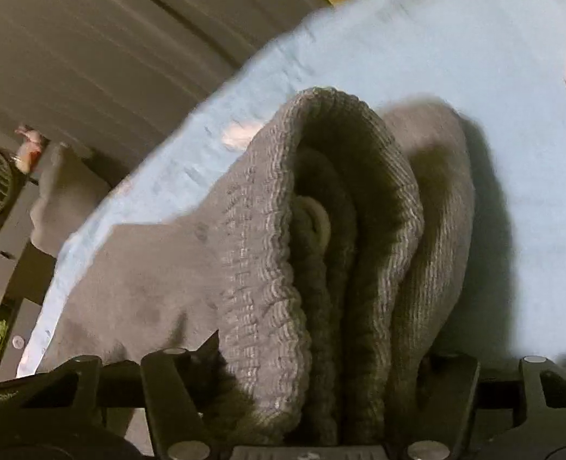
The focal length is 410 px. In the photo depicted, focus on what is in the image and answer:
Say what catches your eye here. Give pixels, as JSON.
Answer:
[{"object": "gathered elastic waistband", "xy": [288, 206]}]

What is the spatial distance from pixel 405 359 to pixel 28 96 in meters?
1.871

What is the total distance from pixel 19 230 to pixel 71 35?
857 millimetres

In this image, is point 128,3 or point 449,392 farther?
point 128,3

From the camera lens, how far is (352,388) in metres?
0.092

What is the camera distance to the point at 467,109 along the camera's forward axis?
0.207 metres

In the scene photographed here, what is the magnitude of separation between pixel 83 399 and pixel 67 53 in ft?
5.025

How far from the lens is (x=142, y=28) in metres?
1.111

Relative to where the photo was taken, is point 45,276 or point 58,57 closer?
point 58,57

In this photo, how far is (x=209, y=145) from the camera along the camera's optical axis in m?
0.481

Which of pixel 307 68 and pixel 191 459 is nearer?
pixel 191 459

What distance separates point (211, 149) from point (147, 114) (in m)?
1.119

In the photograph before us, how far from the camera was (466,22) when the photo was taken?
244mm

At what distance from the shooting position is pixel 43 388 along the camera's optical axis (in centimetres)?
7.1

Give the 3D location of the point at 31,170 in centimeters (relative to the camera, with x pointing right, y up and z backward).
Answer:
(-122.0, 29.1, -166.2)

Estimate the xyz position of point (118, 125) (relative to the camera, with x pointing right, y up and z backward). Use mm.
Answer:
(-675, 427, -1518)

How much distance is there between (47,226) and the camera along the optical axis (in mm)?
1382

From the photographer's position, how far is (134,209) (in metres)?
0.590
